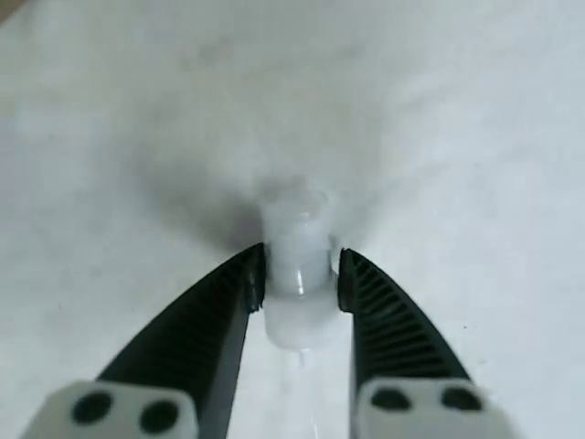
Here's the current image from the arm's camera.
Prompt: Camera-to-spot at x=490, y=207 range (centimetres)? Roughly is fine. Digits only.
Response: 13

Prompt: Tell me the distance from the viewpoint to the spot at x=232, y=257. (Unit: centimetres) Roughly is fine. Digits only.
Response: 12

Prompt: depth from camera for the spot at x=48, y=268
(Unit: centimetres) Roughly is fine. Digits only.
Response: 12

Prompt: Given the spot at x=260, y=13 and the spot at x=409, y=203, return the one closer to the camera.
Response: spot at x=260, y=13

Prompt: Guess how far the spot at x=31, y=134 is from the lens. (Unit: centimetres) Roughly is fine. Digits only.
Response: 10

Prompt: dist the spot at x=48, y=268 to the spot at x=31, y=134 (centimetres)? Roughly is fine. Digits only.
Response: 4

